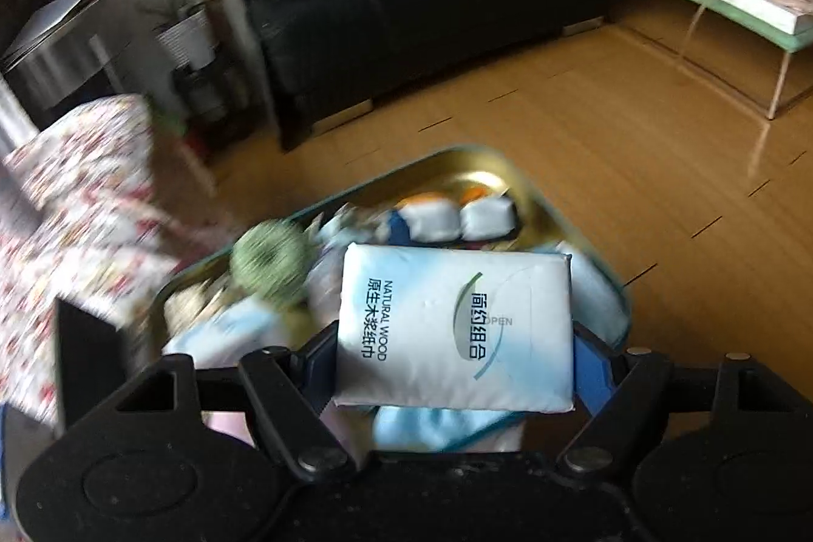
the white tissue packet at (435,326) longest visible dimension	6.7 centimeters
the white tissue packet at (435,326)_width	4.6 centimeters
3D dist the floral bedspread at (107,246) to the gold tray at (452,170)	33.5 centimeters
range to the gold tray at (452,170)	34.1 centimeters
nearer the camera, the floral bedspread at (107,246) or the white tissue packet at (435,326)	The white tissue packet
